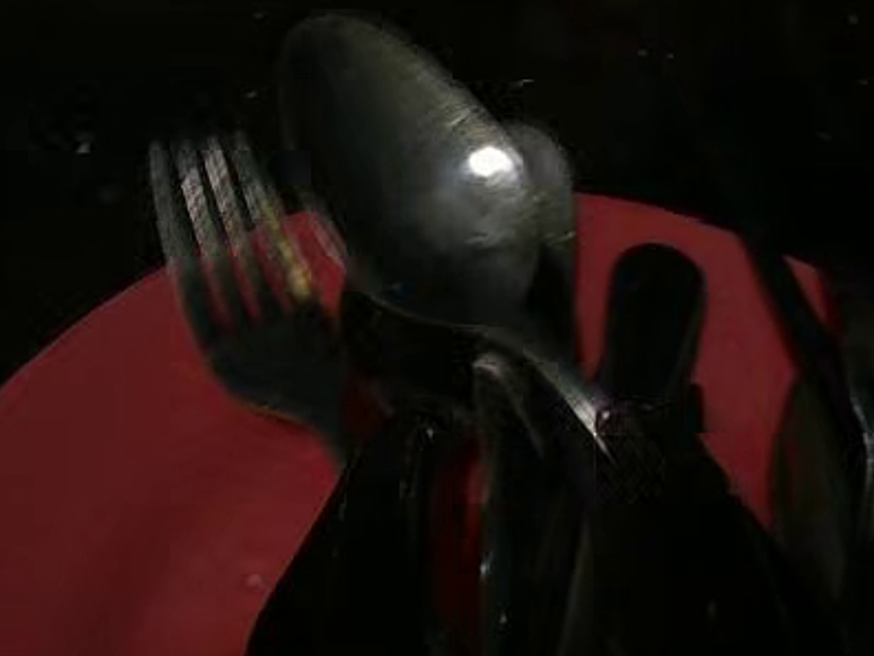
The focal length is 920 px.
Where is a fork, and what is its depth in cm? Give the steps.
Position in the image: (263, 328)
Edge pixels: (187, 324), (309, 271)
Apparent size = √((309 − 187)² + (324 − 271)²) = 133 px
Physical size ≈ 2.2 cm
Depth = focal length × physical size ÷ apparent size = 920 × 2.2 ÷ 133 = 15.2 cm
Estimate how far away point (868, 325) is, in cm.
16.5
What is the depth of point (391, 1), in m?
0.279
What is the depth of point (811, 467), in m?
0.155
